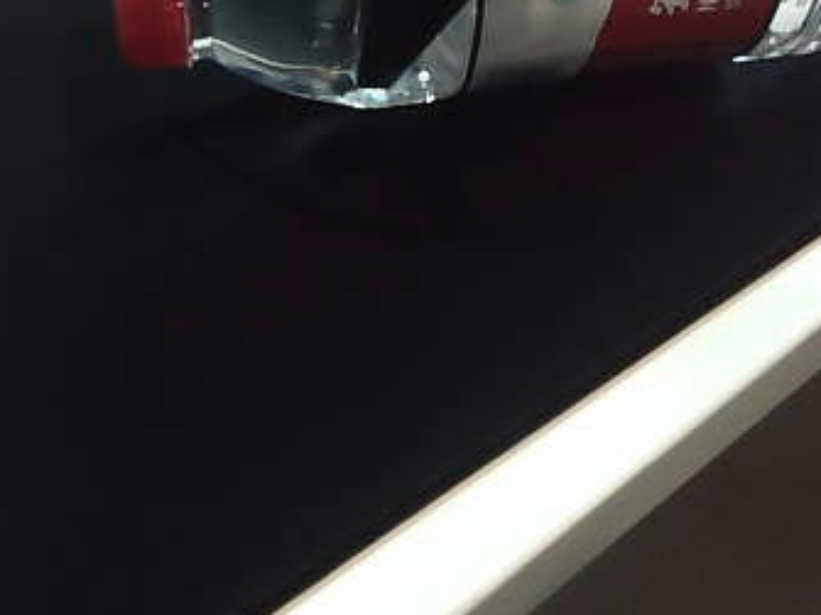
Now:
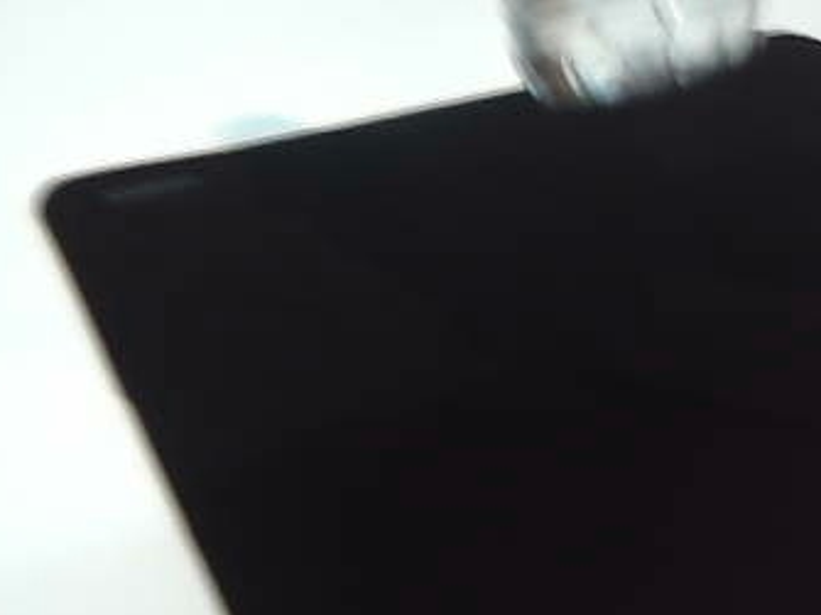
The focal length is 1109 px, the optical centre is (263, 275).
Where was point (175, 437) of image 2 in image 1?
out of view
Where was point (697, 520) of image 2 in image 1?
[257, 335]
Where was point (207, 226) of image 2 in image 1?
out of view
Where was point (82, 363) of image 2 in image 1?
out of view
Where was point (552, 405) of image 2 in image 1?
[122, 247]
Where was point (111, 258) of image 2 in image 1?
out of view
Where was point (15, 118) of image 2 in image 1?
out of view
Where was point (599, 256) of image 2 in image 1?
[179, 90]
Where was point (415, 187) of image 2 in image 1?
out of view
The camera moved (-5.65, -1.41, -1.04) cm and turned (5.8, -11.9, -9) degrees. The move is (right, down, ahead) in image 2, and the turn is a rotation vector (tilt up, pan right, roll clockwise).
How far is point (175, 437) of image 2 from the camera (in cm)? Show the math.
Same point in image 1: out of view, so can't triangulate
Estimated depth: about 29.9 cm
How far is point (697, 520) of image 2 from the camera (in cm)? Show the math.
Same point in image 1: (257, 335)
Lens distortion: small
Without the rotation = (257, 335) rotated by (-5.8, 11.9, 9) degrees = (472, 468)
Parallax in x = 472 - 697 = -225 px
Pixels from centre = 472 - 263 = 209 px
Depth = (focal length * move right - pixels from centre * move ahead) / parallax = (1109 * (-5.65) - 209 * (-1.04)) / (-225) = (-6265.85 - (-217.36)) / (-225) = -6048.49 / (-225) = 26.9 cm
